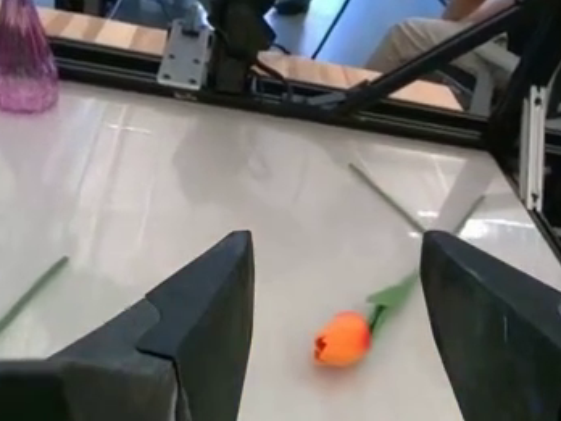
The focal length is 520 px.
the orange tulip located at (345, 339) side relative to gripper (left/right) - right
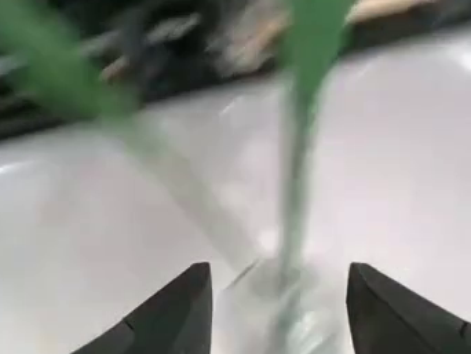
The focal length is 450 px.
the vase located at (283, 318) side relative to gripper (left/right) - right
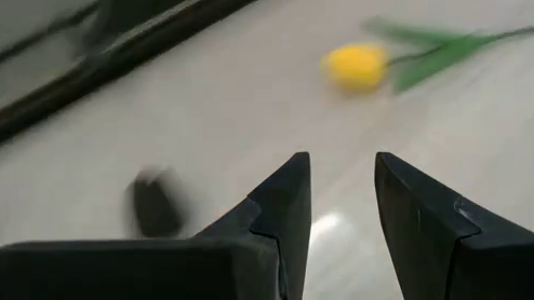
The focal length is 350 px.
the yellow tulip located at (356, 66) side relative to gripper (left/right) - right
